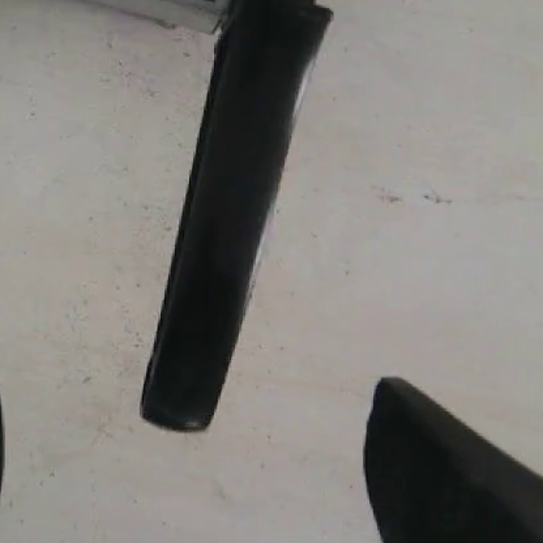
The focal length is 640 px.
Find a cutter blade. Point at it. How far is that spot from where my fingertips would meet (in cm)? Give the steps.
Where the fingertips would meet: pixel (188, 422), depth ≈ 12.0 cm
Cutter blade: pixel (234, 200), depth ≈ 9.5 cm
Forward = object depth - fingertip depth = 9.5 - 12.0 = -2.5 cm
Right of the fingertips ≈ 0.7 cm
Down from the fingertips ≈ -4.0 cm
Distance = √(forward² + right² + down²) = √((-2.5)² + 0.7² + (-4.0)²) = 4.8 cm
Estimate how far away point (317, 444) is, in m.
0.228
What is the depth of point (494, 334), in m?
0.225
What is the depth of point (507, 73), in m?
0.212
